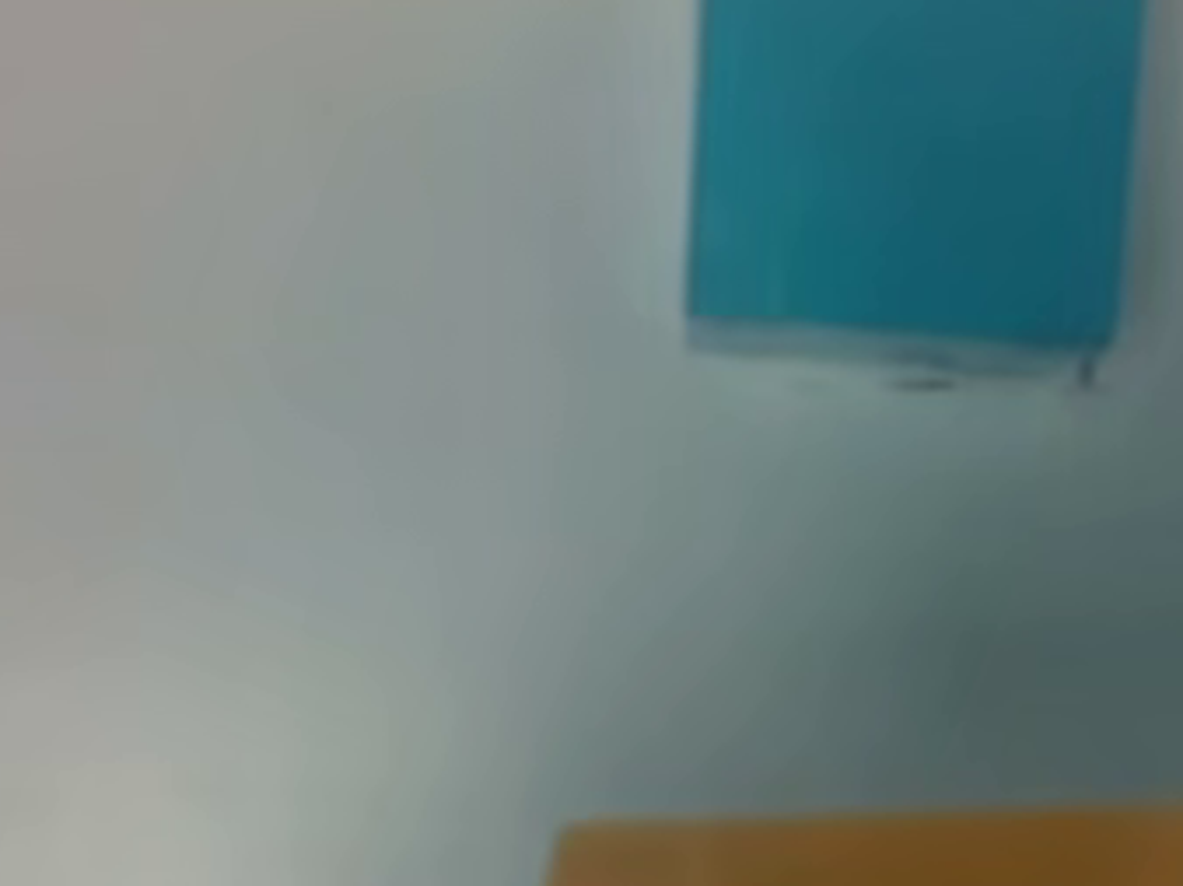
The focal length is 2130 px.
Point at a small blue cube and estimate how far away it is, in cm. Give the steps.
Location: (918, 103)
Opposite edges: (702, 86), (1131, 121)
Size in pixels = sqrt((1131 - 702)**2 + (121 - 86)**2) = 430 px
Real size ~ 4.0 cm
Distance from the camera = focal length * real size / size in pixels = 2130 * 4.0 / 430 = 19.8 cm
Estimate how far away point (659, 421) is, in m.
0.234
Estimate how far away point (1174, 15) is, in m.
0.235
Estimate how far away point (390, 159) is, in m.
0.229
